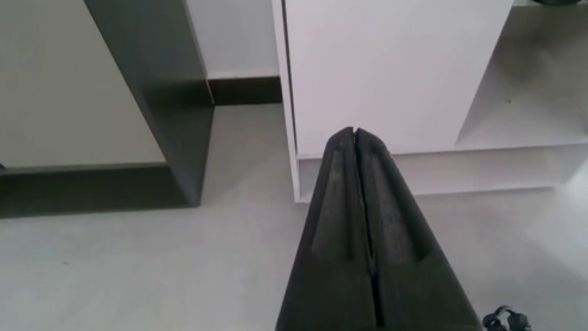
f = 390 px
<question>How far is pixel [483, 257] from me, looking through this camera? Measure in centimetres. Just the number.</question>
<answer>58.5</answer>
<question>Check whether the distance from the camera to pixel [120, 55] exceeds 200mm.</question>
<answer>yes</answer>
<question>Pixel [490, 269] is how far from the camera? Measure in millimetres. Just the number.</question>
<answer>575</answer>
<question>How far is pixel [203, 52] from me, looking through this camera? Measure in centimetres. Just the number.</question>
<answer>69.4</answer>
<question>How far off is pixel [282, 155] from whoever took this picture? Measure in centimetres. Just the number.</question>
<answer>70.6</answer>
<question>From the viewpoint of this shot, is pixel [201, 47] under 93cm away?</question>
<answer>yes</answer>
